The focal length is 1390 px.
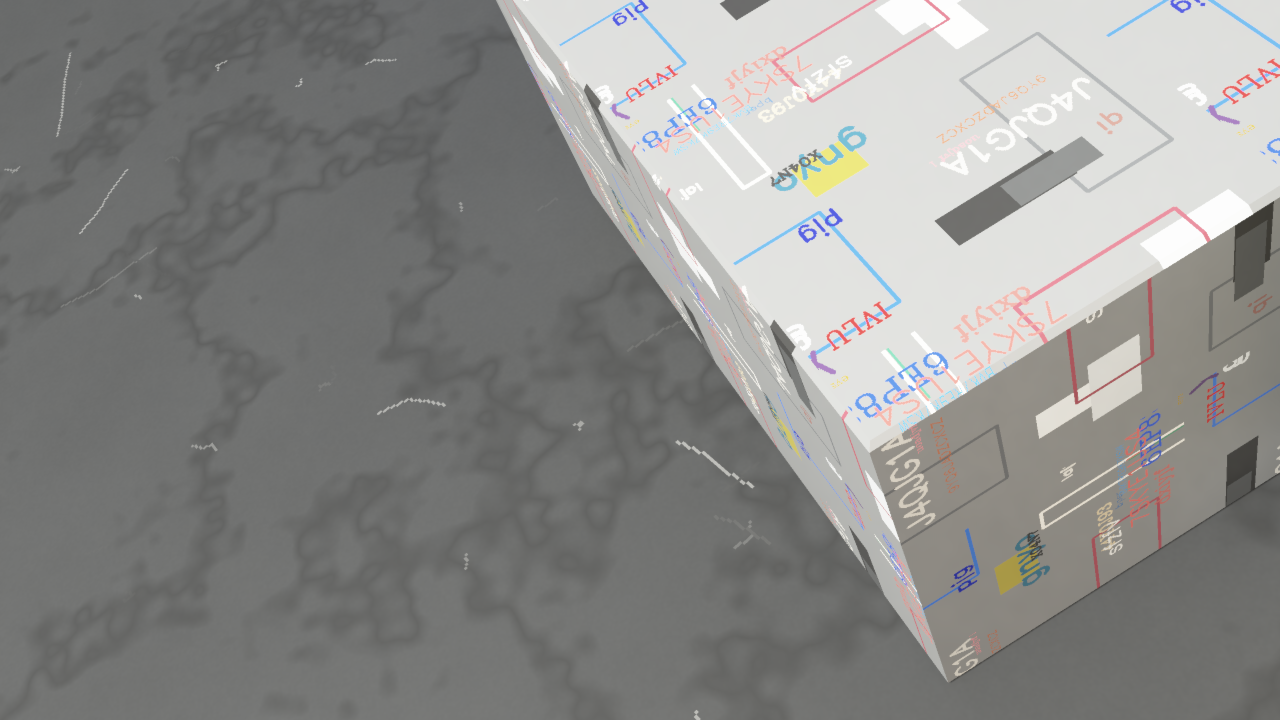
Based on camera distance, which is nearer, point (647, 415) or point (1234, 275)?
point (1234, 275)

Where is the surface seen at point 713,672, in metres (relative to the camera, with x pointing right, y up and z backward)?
(0.011, -0.049, -0.217)

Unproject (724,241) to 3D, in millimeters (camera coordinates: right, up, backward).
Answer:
(11, 15, -178)

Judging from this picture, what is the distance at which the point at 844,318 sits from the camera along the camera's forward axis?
0.165m

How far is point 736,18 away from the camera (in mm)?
202

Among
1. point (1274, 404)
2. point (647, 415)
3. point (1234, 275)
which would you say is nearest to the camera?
point (1234, 275)

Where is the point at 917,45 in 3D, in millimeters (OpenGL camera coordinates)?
(37, 42, -188)

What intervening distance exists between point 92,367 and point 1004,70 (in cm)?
21.1

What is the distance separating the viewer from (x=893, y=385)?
157mm

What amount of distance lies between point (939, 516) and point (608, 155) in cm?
8.5

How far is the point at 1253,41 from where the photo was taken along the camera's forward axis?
0.558ft

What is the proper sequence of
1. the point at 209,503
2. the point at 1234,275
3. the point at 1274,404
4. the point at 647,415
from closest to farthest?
1. the point at 1234,275
2. the point at 1274,404
3. the point at 647,415
4. the point at 209,503

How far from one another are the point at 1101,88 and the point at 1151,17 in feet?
0.044

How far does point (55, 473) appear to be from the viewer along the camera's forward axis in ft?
0.946

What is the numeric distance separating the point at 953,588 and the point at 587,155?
0.108 meters

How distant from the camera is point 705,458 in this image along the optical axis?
24.1 cm

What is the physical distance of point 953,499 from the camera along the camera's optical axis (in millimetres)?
169

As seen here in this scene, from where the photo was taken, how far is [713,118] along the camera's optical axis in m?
0.192

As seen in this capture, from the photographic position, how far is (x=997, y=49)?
0.183 metres

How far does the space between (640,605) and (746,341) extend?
0.055 m

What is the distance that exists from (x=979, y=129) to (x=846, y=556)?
0.076m

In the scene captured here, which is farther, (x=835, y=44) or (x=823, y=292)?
(x=835, y=44)
